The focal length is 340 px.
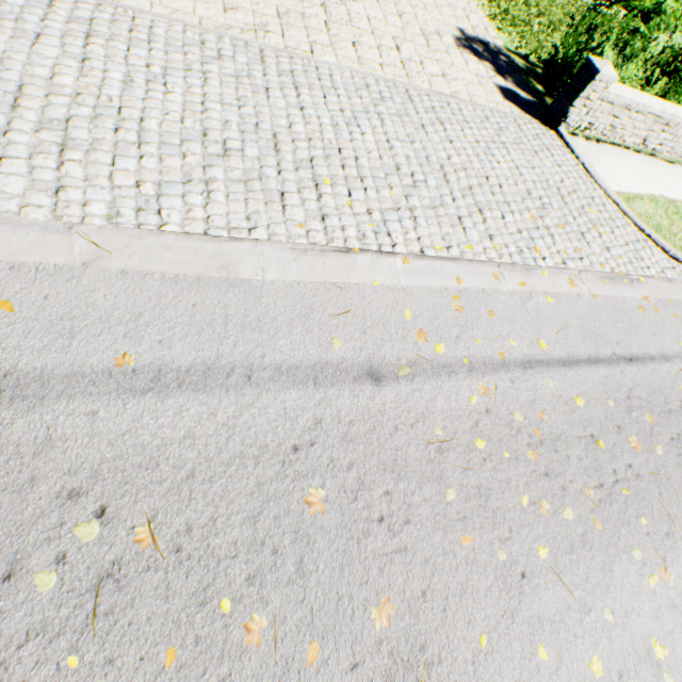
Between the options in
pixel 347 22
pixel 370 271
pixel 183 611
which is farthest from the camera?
pixel 347 22

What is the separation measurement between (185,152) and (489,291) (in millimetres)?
3308

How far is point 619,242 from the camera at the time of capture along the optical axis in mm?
5059

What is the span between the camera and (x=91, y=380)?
2.14 metres

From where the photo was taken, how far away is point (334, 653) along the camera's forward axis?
1.96m

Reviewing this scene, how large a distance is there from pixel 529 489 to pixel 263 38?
602cm

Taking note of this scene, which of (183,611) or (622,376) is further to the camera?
(622,376)

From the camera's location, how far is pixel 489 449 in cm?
286

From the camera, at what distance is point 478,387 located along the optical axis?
10.2 feet

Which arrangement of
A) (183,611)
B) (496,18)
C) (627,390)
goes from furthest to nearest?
1. (496,18)
2. (627,390)
3. (183,611)

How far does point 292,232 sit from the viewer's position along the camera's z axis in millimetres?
3150

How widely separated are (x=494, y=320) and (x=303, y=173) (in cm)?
249

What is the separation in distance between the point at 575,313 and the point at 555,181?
8.16 ft

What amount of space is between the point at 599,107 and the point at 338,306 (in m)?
6.53

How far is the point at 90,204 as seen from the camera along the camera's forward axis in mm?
2643

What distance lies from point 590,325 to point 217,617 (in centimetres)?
452

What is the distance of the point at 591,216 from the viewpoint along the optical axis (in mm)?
5121

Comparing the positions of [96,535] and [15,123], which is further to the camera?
[15,123]

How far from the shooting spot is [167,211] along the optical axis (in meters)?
2.83

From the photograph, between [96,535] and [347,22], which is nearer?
[96,535]

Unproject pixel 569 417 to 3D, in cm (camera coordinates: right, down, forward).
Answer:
(220, 73, 329)

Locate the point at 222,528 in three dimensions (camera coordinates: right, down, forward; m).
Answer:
(-0.71, 1.12, 2.04)

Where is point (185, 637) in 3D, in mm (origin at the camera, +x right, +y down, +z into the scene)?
(-813, 1555, 1787)
